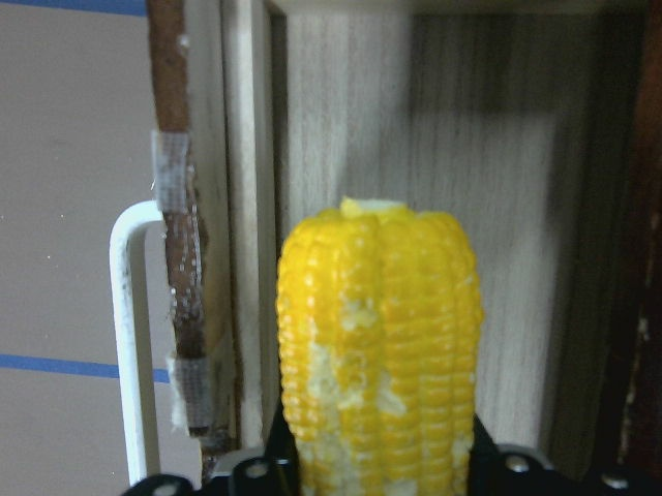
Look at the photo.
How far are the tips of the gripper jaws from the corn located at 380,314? 6.7 cm
